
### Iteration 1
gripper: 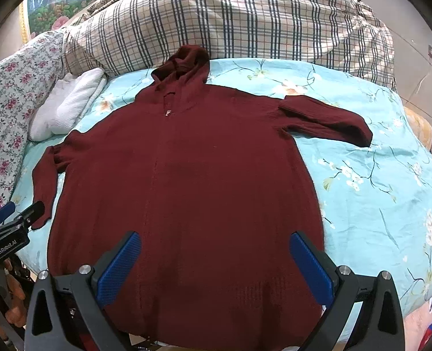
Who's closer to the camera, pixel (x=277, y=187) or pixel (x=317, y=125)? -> pixel (x=277, y=187)
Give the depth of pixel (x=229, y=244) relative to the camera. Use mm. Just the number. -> 186
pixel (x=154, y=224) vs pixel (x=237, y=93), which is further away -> pixel (x=237, y=93)
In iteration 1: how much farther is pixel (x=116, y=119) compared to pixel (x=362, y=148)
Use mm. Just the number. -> 156

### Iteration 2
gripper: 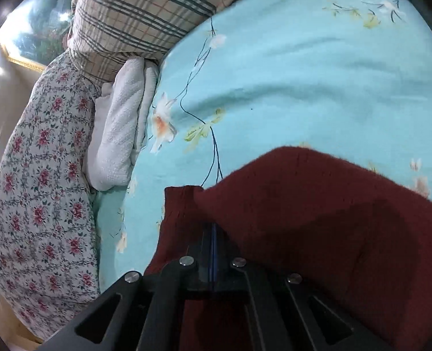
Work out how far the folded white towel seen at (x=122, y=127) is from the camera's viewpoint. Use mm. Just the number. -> 338
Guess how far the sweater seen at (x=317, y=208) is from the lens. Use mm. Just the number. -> 82
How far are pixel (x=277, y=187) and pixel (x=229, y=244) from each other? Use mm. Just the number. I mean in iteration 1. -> 97
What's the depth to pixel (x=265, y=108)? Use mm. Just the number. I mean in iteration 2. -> 136
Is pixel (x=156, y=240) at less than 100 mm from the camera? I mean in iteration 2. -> Nope.
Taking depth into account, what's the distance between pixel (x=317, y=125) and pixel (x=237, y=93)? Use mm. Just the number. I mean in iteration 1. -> 223
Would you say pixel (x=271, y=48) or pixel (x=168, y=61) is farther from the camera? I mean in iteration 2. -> pixel (x=168, y=61)
